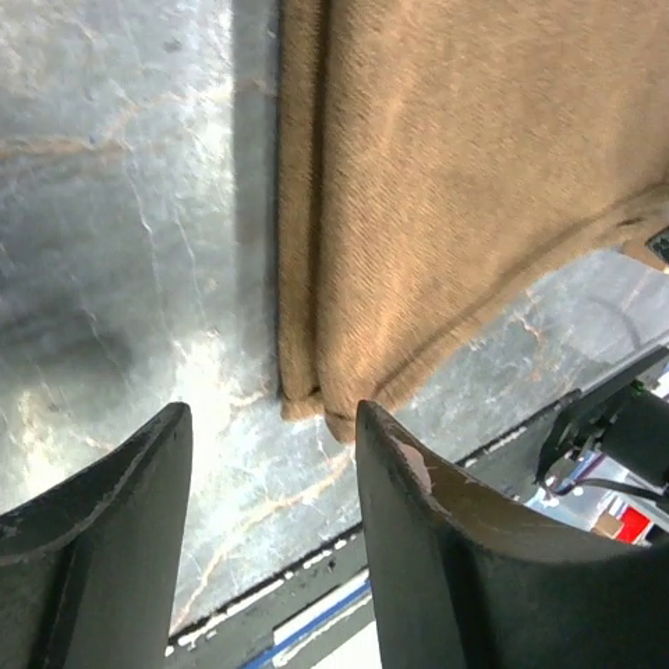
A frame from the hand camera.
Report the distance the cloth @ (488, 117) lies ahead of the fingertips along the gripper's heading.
about 8.3 cm
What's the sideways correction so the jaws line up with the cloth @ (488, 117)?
right by 6.5 cm
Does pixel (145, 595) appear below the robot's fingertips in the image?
yes
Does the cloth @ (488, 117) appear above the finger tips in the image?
yes
